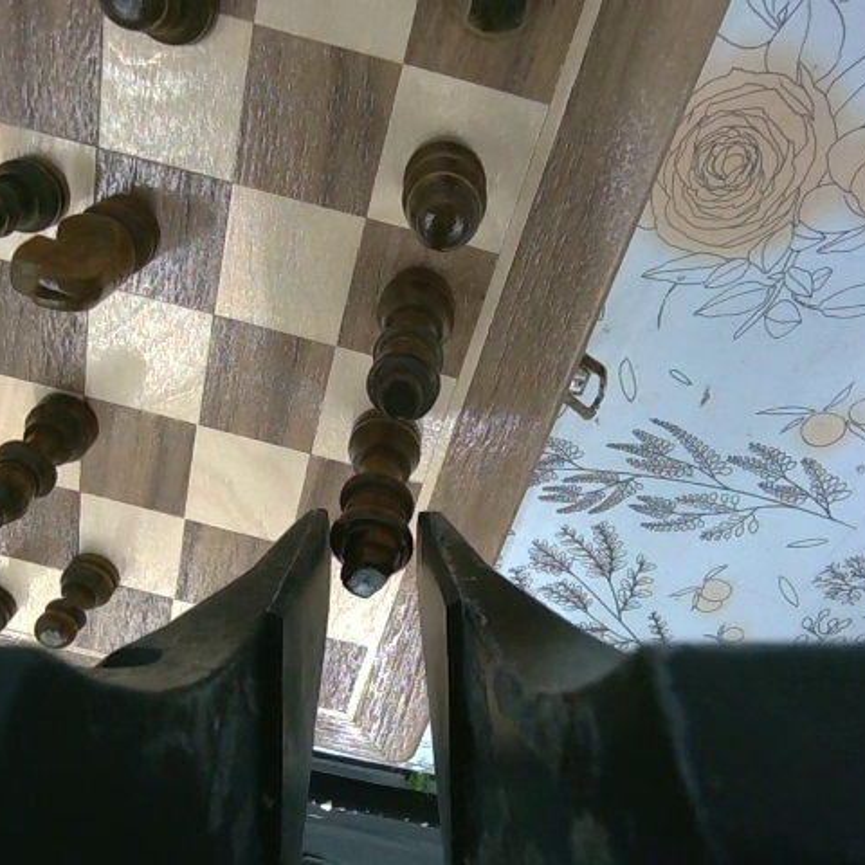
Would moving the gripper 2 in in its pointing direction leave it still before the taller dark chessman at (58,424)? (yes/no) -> No
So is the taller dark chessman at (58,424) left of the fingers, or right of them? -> Left
